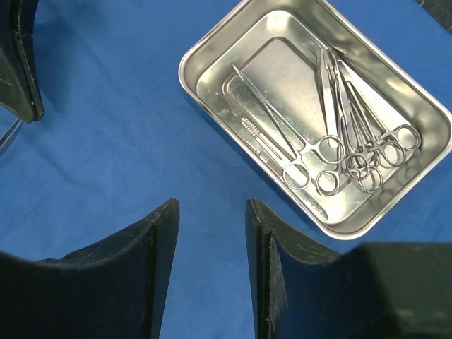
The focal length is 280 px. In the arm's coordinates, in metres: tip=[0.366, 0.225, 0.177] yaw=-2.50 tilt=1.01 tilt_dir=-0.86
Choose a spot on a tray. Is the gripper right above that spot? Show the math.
Tray: pixel (264, 37)
Going straight down, the gripper lands at: (230, 205)
Gap right in the image ≈ 0.040 m
Gap up in the image ≈ 0.187 m
Image right, in the arm's axes = (cos(yaw), sin(yaw)) = (cos(-2.50), sin(-2.50)) = (-0.801, -0.598)
Image up, in the arm's axes = (-sin(yaw), cos(yaw)) = (0.598, -0.801)
Move = gap right × image right + gap up × image up = 0.040 × (-0.801, -0.598) + 0.187 × (0.598, -0.801) = (0.080, -0.174) m
Target = tip + move = (0.366, 0.225) + (0.080, -0.174) = (0.446, 0.051) m
Length of the move = √(0.080² + (-0.174)²) = 0.192 m
Lined up (within 0.02 m)? 0.192 ≥ 0.02, so no
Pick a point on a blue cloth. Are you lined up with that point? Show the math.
Blue cloth: pixel (121, 144)
Going straight down, the gripper lands at: (230, 205)
Gap right in the image ≈ -0.122 m
Gap up in the image ≈ 0.069 m
Image right, in the arm's axes = (cos(yaw), sin(yaw)) = (cos(-2.50), sin(-2.50)) = (-0.801, -0.598)
Image up, in the arm's axes = (-sin(yaw), cos(yaw)) = (0.598, -0.801)
Move = gap right × image right + gap up × image up = -0.122 × (-0.801, -0.598) + 0.069 × (0.598, -0.801) = (0.139, 0.018) m
Target = tip + move = (0.366, 0.225) + (0.139, 0.018) = (0.505, 0.243) m
Length of the move = √(0.139² + 0.018²) = 0.140 m
Lined up (within 0.02 m)? 0.140 ≥ 0.02, so no
